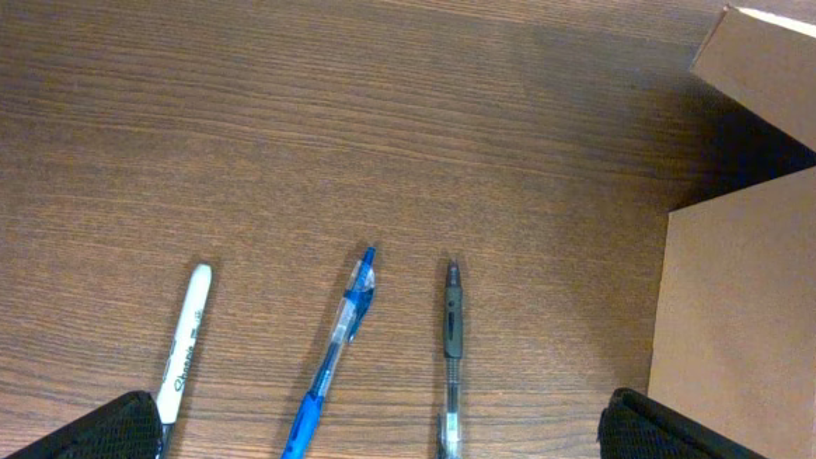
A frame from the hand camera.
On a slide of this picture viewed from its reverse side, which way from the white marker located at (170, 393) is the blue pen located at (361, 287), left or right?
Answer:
left
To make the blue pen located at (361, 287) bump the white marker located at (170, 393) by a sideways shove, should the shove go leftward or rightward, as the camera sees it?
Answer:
leftward
